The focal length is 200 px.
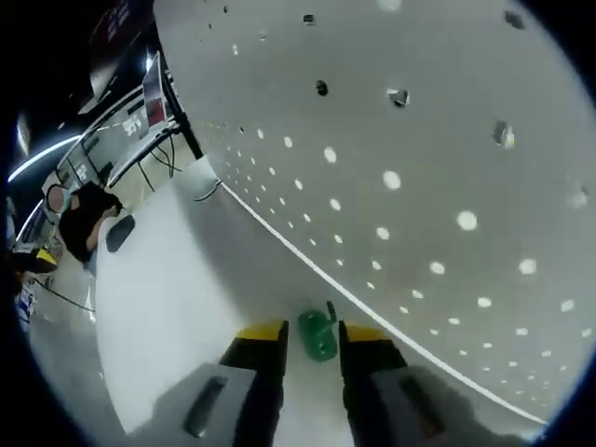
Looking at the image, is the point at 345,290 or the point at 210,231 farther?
the point at 210,231

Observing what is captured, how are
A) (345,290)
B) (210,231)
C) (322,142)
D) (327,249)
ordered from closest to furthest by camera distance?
(322,142) < (327,249) < (345,290) < (210,231)

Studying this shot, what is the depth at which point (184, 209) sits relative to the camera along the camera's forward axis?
289mm

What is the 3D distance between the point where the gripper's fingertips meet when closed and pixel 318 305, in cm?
3.3

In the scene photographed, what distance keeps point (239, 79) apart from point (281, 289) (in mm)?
166

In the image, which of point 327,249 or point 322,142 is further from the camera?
point 327,249

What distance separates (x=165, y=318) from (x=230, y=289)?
0.323 feet

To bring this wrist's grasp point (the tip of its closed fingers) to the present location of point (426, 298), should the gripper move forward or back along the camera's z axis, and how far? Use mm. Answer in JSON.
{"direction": "back", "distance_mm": 51}

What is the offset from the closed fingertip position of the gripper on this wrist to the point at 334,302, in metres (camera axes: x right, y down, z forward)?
(0.010, 0.007, 0.031)

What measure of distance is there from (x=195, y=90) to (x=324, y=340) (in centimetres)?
25.0

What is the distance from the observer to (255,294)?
0.572ft

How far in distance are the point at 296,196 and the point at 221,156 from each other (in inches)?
5.63

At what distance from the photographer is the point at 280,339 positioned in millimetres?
82

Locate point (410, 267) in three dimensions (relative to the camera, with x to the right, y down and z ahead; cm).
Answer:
(4.2, 1.6, 7.4)

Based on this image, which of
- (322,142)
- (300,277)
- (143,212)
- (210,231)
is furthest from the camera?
(143,212)

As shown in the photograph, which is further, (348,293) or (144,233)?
(144,233)

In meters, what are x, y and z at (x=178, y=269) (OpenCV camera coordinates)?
(-0.169, 0.053, 0.208)

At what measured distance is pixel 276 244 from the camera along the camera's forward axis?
210 millimetres

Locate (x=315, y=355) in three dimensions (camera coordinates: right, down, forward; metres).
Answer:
(0.004, 0.098, 0.130)

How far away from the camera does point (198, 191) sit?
0.32 meters

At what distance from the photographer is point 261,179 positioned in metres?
0.14

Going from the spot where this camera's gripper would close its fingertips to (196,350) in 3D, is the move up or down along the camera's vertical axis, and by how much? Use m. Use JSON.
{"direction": "down", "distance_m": 0.063}

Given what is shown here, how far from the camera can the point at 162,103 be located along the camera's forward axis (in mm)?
340

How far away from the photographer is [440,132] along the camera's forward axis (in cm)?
3.4

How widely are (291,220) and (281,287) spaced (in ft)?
0.22

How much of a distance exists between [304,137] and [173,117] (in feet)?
2.13

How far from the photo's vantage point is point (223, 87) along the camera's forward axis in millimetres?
91
